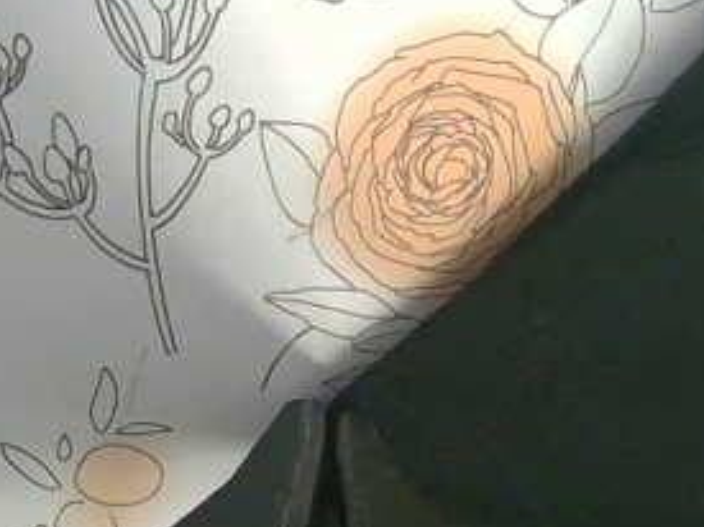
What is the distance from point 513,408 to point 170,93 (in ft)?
0.240

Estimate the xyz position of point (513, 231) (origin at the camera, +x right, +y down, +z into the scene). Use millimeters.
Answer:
(23, -5, 147)

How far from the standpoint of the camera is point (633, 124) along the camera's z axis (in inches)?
5.72

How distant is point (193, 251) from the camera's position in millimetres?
135

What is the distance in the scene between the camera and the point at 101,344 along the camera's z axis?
0.446 ft

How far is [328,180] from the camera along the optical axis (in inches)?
5.34

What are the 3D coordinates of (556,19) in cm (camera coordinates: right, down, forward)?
(2.7, -3.2, 13.6)

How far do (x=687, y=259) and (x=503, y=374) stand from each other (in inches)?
1.33

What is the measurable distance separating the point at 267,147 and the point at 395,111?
18 mm

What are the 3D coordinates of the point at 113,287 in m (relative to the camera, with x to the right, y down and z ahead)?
(-0.032, 0.003, 0.133)

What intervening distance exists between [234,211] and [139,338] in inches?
0.88

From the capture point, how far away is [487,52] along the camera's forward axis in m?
0.135

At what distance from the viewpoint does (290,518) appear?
0.325 feet

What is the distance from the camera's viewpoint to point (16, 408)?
0.447 ft

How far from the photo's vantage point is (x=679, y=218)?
0.503 ft

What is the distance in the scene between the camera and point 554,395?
160 mm

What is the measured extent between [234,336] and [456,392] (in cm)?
3.7
